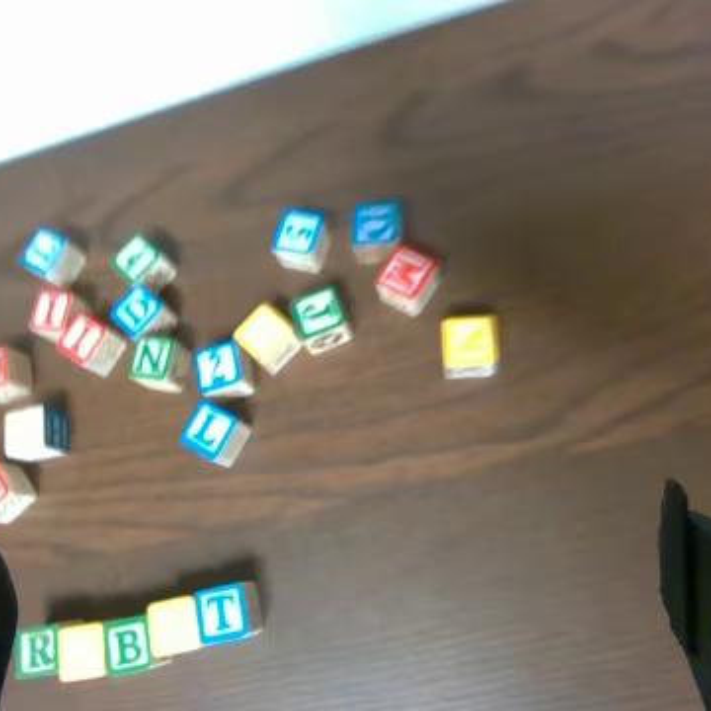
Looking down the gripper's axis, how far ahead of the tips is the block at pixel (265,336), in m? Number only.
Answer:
0.317
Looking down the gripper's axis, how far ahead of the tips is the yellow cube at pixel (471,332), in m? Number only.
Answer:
0.292
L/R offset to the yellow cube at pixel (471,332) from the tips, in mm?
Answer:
92 right
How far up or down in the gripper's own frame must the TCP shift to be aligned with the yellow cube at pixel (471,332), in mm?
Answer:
81 down
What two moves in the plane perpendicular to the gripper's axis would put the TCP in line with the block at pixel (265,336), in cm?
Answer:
3.7 left, 9.5 down
